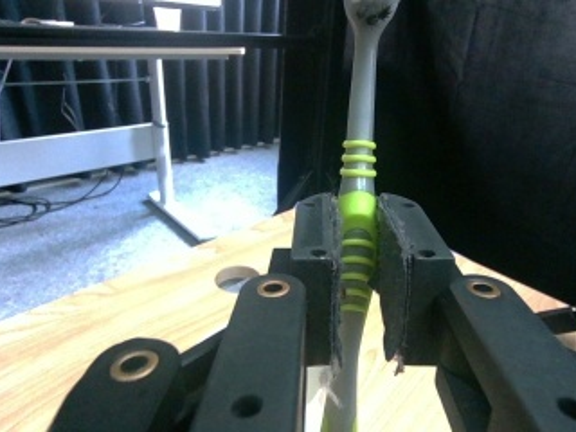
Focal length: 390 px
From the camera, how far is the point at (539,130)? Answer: The camera is 41 in from the point at (539,130).
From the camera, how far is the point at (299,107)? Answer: The camera is 55 in from the point at (299,107).
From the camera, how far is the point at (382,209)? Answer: The camera is 4 in from the point at (382,209).
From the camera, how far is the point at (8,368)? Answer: The camera is 13 in from the point at (8,368).
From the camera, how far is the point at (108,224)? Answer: The camera is 69 in from the point at (108,224).
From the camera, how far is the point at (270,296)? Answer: The camera is 3 in from the point at (270,296).
